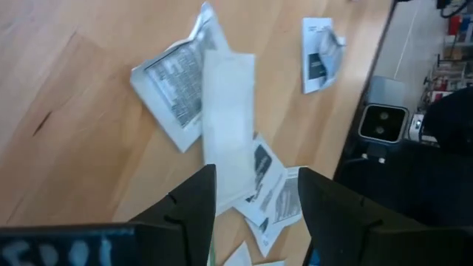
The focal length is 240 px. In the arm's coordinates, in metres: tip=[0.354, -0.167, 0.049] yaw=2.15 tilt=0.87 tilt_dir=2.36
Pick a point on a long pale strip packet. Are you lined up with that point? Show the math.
Long pale strip packet: at (227, 121)
Spot straight below the gripper: (209, 162)
Gap right in the picture ≈ 0.013 m
Gap up in the picture ≈ 0.021 m
Picture right, in the arm's axes = (cos(yaw), sin(yaw)) = (cos(2.15), sin(2.15)) = (-0.547, 0.837)
Picture up, in the arm's axes = (-sin(yaw), cos(yaw)) = (-0.837, -0.547)
Move = gap right × picture right + gap up × picture up = 0.013 × (-0.547, 0.837) + 0.021 × (-0.837, -0.547) = (-0.025, -0.001) m
Target = tip + move = (0.354, -0.167) + (-0.025, -0.001) = (0.329, -0.168) m
Distance to move = √((-0.025)² + (-0.001)²) = 0.025 m
Lined up (within 0.02 m)? 0.025 ≥ 0.02, so no
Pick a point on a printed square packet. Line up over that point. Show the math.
Printed square packet: at (171, 88)
Spot straight below the gripper: (209, 162)
Gap right in the picture ≈ -0.022 m
Gap up in the picture ≈ 0.041 m
Picture right, in the arm's axes = (cos(yaw), sin(yaw)) = (cos(2.15), sin(2.15)) = (-0.547, 0.837)
Picture up, in the arm's axes = (-sin(yaw), cos(yaw)) = (-0.837, -0.547)
Move = gap right × picture right + gap up × picture up = -0.022 × (-0.547, 0.837) + 0.041 × (-0.837, -0.547) = (-0.022, -0.041) m
Target = tip + move = (0.354, -0.167) + (-0.022, -0.041) = (0.332, -0.208) m
Distance to move = √((-0.022)² + (-0.041)²) = 0.047 m
Lined up to begin with (within 0.02 m)? 0.047 ≥ 0.02, so no
